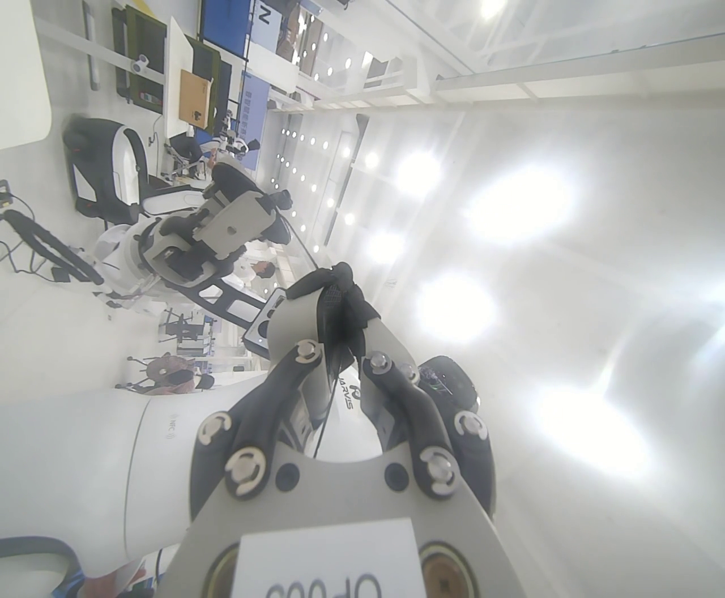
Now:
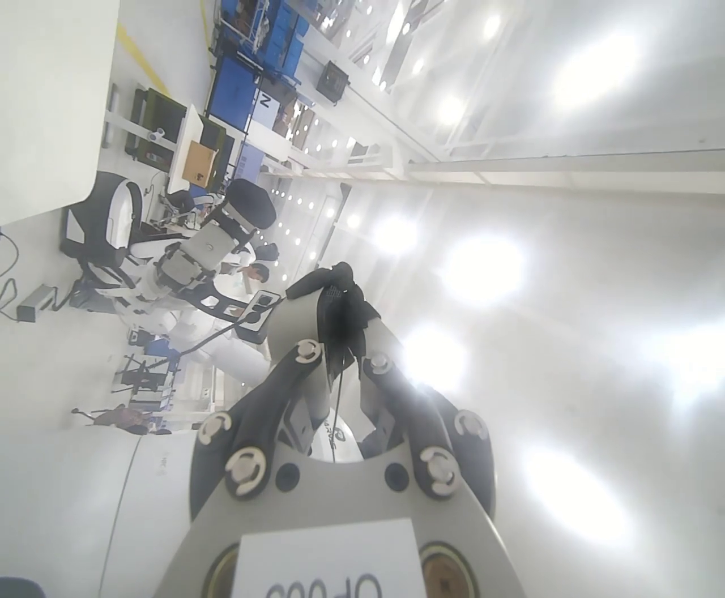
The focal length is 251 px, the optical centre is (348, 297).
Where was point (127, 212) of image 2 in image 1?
[130, 164]
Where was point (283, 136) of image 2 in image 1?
[289, 60]
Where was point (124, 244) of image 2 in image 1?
[136, 200]
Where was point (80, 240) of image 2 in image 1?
[92, 198]
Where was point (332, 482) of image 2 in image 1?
on the gripper
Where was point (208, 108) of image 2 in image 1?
[200, 31]
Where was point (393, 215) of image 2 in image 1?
[417, 149]
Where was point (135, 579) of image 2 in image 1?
[152, 535]
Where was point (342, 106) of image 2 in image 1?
[355, 8]
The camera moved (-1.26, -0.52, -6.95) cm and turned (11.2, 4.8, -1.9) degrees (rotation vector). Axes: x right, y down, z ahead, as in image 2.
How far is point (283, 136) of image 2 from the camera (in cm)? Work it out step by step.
In image 1: (289, 60)
Lens distortion: small
Without the rotation = (289, 60) rotated by (-11.2, -4.8, 1.9) degrees = (283, 134)
Shift in y = 134 - 136 = -2 px, too small to triangulate
Depth by eye: about 569.9 cm
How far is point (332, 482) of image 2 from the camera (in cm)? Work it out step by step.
In image 1: it moves with the camera, so can't triangulate
Depth by eye: about 6.4 cm
